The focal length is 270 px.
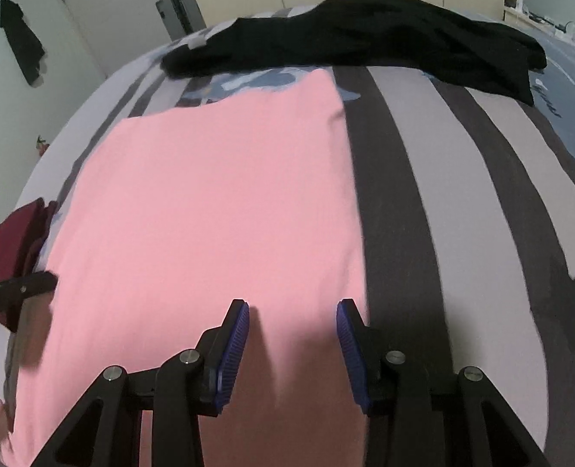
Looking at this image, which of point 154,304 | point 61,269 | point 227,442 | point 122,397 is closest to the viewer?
point 122,397

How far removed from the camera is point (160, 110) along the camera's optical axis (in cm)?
30.3

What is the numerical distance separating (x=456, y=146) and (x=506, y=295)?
11.4cm

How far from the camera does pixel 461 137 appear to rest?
0.538 feet

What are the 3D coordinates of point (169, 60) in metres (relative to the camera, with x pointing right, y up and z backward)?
(-0.179, 0.262, -0.311)

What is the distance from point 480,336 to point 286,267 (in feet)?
0.358

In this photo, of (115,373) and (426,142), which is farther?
(426,142)

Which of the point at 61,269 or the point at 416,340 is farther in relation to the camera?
the point at 61,269

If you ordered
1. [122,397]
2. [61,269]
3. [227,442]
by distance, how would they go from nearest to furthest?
[122,397] < [227,442] < [61,269]

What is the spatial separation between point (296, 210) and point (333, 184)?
0.029 m

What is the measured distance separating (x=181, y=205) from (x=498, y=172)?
0.232 meters

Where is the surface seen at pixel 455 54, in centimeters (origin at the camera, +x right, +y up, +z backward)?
(17.7, 19.0, -18.9)

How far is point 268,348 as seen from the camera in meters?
0.120

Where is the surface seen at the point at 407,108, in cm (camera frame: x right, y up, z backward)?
(10.2, 10.7, -19.3)

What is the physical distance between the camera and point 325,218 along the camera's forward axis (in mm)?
152

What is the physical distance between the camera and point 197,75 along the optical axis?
328 millimetres

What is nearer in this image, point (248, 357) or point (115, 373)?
point (115, 373)

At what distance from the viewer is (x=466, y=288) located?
0.366 ft

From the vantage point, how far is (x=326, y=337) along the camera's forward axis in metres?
0.118

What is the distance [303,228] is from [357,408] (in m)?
0.100

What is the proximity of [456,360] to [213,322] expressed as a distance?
0.125m

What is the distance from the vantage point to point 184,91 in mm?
317

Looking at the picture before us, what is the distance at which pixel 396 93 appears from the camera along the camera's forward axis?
0.680 feet
